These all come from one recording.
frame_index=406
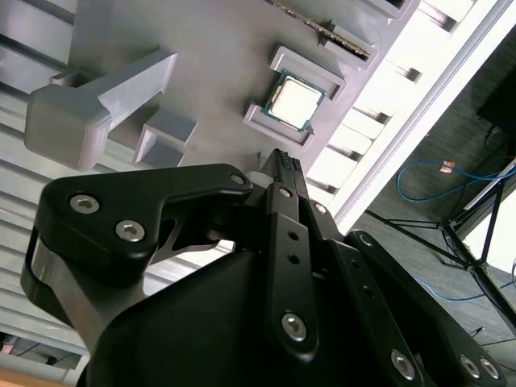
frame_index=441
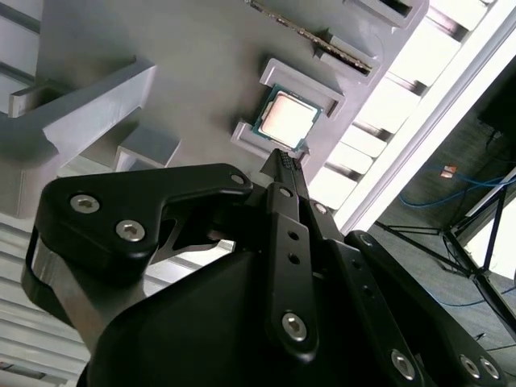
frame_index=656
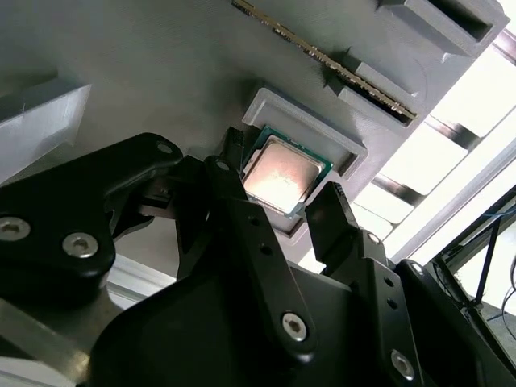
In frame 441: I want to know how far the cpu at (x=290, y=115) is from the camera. 21.9 centimeters.
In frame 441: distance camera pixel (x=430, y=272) 146.3 centimeters.
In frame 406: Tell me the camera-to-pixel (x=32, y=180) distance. 31.7 centimeters.
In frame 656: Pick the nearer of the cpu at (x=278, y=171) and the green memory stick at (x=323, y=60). The green memory stick.
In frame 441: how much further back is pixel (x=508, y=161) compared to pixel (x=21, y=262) 78.5 centimeters.
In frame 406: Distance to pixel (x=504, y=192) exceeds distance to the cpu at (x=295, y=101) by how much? 87.1 centimeters.
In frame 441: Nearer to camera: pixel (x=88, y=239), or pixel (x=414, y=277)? Pixel (x=88, y=239).
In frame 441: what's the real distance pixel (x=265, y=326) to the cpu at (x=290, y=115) 17.6 centimeters.
